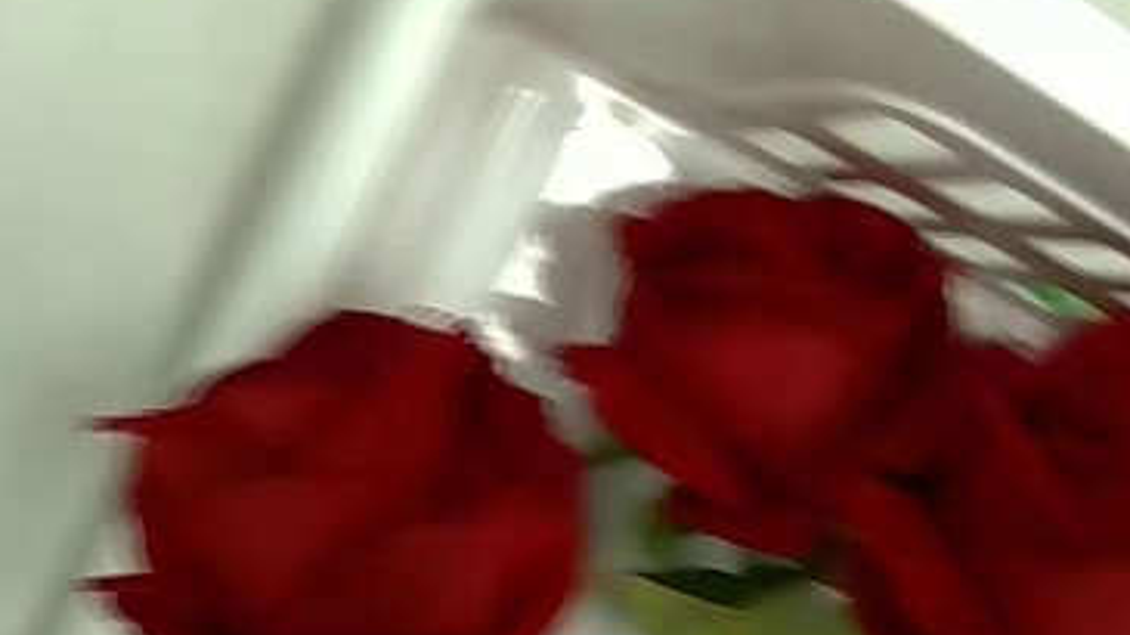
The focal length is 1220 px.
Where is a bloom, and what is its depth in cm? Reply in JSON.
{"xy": [351, 515], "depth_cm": 18.7}
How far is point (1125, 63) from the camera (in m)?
0.173
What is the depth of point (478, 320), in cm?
27.7
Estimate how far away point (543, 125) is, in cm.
27.3
